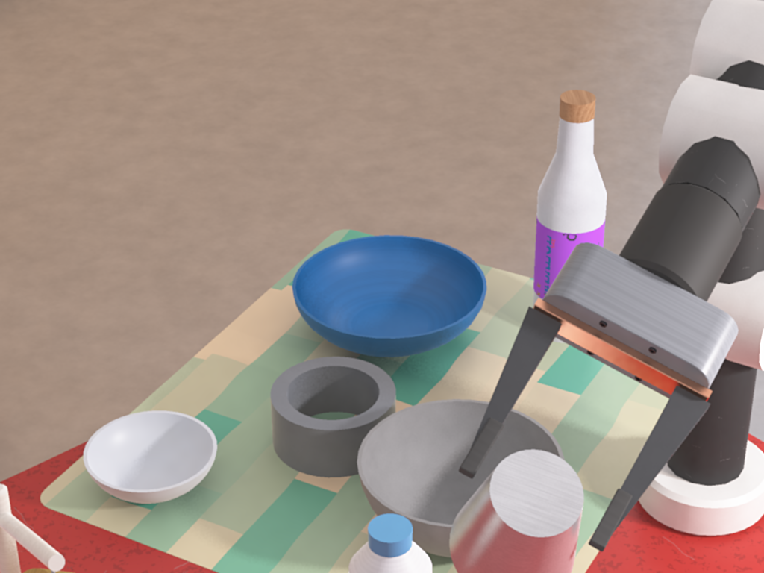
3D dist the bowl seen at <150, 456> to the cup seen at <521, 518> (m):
0.52
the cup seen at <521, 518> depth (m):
0.94
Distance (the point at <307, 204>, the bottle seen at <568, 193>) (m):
1.65
